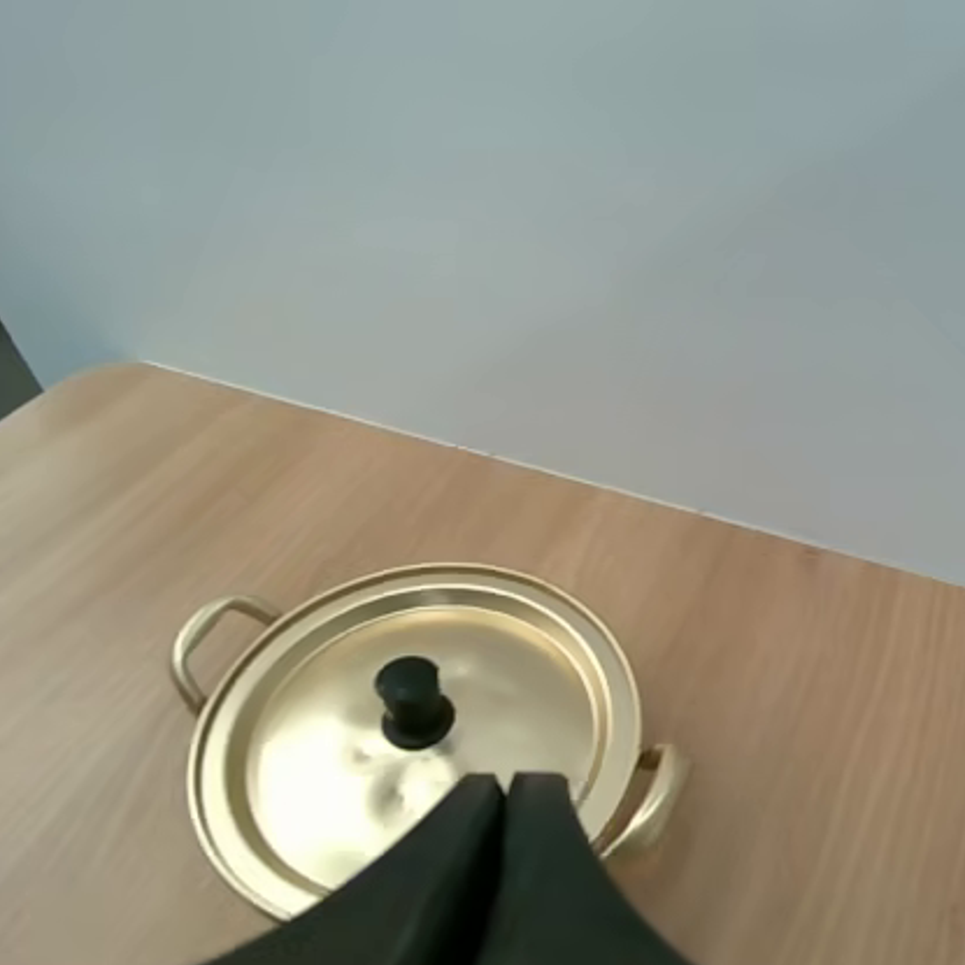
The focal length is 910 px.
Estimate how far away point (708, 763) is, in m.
0.417
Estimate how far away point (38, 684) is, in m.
0.460
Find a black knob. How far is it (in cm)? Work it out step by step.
Pixel: (408, 684)
Endpoints: (394, 662), (429, 746)
Span in pixels = √((429 - 394)² + (746 - 662)²) = 91 px
Physical span ≈ 3.5 cm
Depth = focal length · physical span / span in pixels = 910 · 3.5 / 91 = 35.0 cm
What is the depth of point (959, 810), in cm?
39.5
